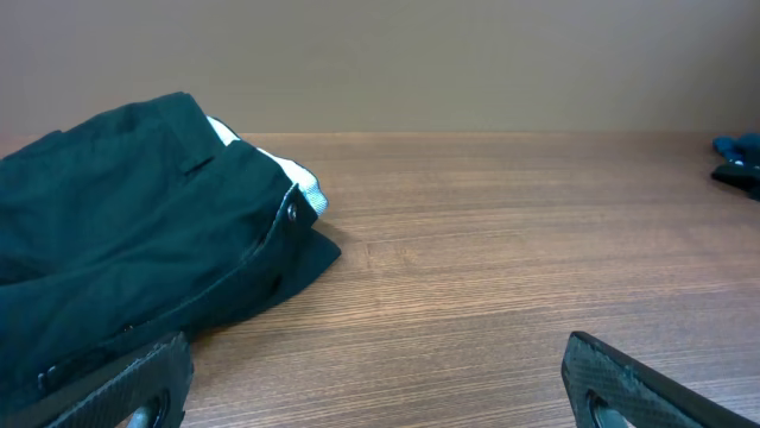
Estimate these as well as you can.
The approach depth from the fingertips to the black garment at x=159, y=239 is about 6 in.
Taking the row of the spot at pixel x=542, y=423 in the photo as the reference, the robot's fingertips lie above it.
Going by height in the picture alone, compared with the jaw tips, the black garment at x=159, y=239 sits higher.
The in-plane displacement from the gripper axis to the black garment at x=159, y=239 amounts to 6 in to the left and 2 in down.
